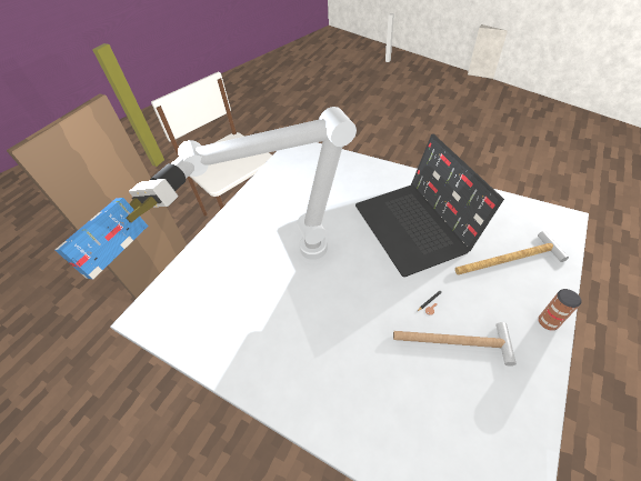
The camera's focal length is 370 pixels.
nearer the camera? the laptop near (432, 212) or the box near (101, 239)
box
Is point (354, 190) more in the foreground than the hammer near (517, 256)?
no
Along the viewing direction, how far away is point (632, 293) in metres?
1.9
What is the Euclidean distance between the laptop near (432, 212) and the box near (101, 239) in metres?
1.0
